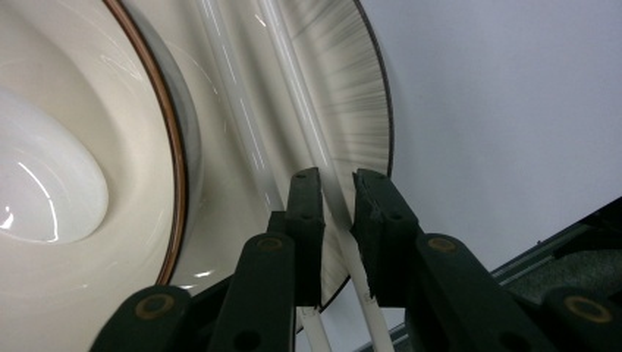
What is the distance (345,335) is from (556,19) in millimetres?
180

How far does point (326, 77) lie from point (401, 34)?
0.194 feet

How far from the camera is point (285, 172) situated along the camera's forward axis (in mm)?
112

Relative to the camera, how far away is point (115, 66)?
0.104 m

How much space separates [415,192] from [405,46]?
6.7 centimetres

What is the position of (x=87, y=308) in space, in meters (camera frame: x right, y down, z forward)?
(-0.068, 0.041, 0.096)

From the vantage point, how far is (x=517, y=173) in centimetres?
15.8

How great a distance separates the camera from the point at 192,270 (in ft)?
0.424

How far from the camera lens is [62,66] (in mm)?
103

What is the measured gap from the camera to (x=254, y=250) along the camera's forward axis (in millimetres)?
67

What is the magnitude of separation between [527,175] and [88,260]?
0.619 ft

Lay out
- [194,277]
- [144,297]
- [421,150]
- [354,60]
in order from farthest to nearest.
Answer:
[421,150]
[194,277]
[354,60]
[144,297]

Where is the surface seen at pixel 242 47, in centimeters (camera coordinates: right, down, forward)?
(-2.1, -4.1, 10.1)

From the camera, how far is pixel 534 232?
0.547 ft

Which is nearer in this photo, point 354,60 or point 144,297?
point 144,297

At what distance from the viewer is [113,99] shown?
4.25 inches

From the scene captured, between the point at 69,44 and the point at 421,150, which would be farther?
the point at 421,150

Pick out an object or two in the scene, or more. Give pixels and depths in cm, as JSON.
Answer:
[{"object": "bowl", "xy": [75, 110], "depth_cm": 10.6}, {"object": "plate", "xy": [355, 96], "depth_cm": 9.6}]
